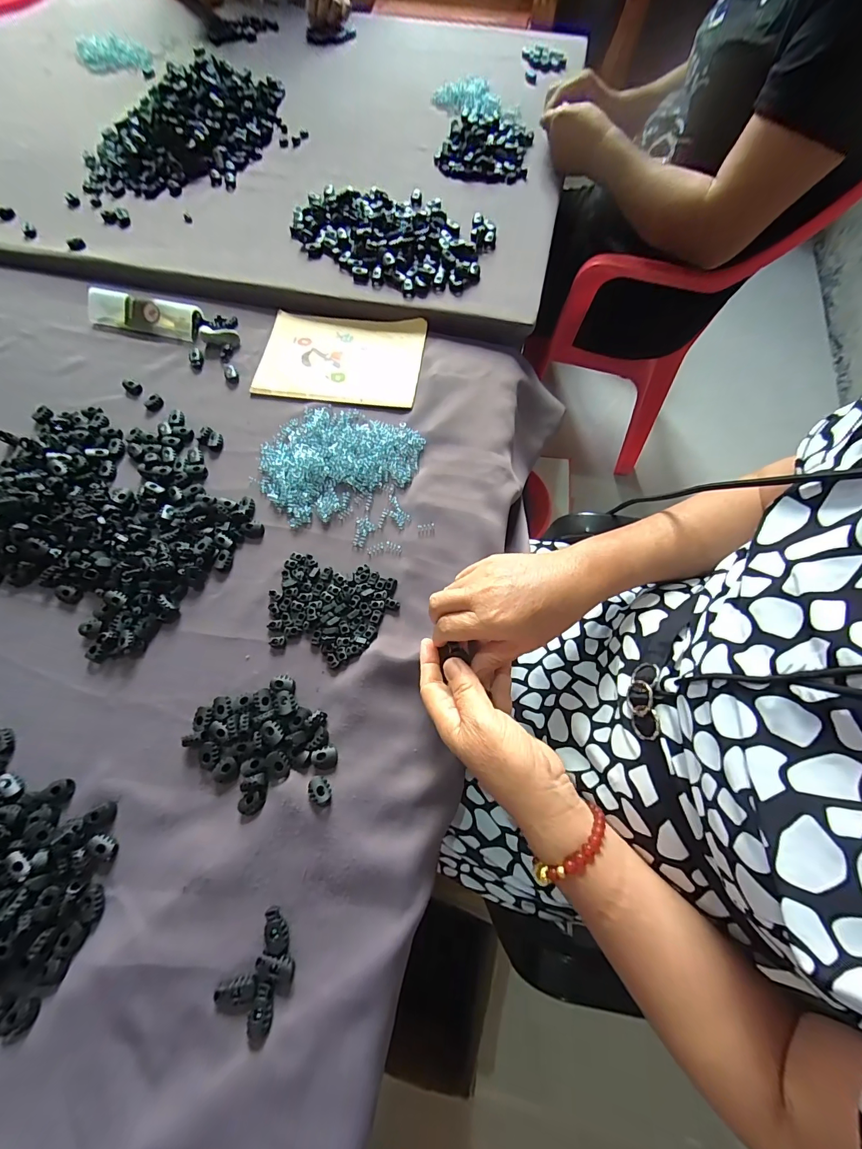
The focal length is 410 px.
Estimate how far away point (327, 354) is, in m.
0.53
